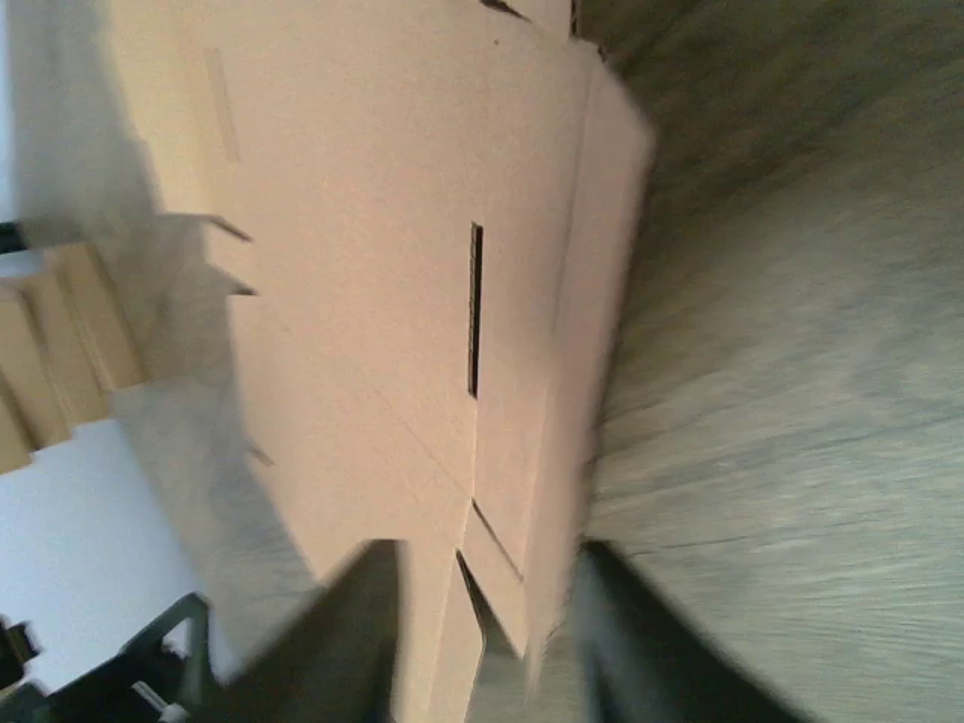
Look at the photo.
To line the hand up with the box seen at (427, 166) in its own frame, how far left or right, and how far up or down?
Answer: 0.8 inches left, 1.9 inches up
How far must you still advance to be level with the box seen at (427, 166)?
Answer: 5.2 inches
